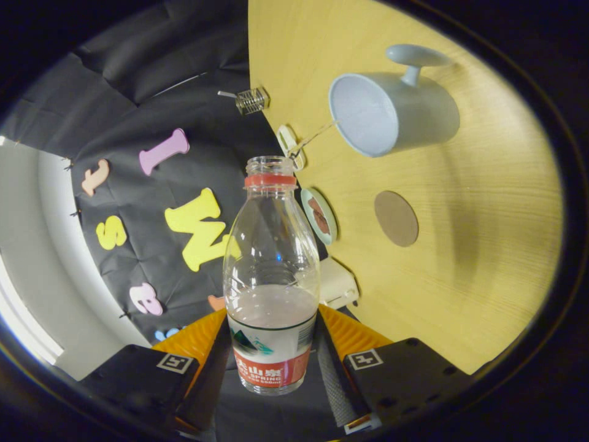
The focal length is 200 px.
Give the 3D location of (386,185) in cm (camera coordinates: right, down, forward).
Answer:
(14.8, -6.4, 28.4)

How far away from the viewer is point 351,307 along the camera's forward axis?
2.400 ft

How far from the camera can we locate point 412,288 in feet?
1.028

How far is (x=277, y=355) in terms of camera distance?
0.094 meters

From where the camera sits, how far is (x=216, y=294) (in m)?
0.782

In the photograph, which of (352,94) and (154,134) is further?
(154,134)

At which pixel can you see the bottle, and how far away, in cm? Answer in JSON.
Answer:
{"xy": [271, 270], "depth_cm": 10.0}

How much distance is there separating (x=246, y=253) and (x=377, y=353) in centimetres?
9.2

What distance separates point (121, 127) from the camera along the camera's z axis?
0.647 metres

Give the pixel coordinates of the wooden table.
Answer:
(485, 258)

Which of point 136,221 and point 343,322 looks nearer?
point 343,322

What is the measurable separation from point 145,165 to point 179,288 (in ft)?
2.312

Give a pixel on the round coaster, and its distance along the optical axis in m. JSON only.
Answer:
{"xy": [396, 218], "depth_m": 0.298}

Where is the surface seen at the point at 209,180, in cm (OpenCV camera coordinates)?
(-36.0, -20.4, 77.5)

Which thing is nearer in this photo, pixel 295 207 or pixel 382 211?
pixel 295 207

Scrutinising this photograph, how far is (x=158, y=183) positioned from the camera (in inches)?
28.81

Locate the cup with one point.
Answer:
(392,110)

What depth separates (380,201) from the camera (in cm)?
32.1

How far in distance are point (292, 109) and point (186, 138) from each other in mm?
606

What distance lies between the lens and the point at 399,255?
0.330m

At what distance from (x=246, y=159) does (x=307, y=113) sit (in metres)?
0.493
